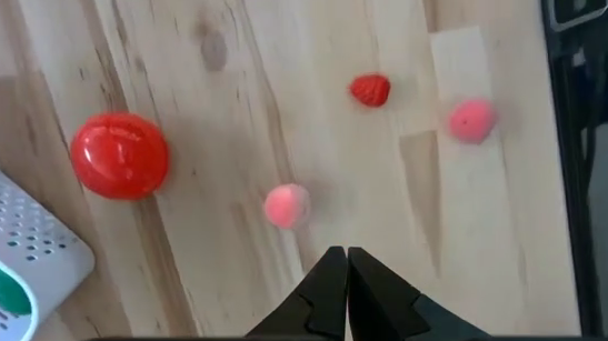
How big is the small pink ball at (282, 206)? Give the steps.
Actual size ≈ 3.1 cm
Opposite edges: (263, 206), (309, 206)
Size in the image = 309 − 263 = 46 px
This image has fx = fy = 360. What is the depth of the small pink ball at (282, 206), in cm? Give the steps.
Distance from the camera = focal length × actual size ÷ size in the image = 360 × 3.1 ÷ 46 = 24.3 cm
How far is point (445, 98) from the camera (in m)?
0.27
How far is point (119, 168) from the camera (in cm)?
21.1
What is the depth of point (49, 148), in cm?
23.6
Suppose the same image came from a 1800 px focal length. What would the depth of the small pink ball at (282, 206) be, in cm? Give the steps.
Distance from the camera = focal length × actual size ÷ size in the image = 1800 × 3.1 ÷ 46 = 121.3 cm
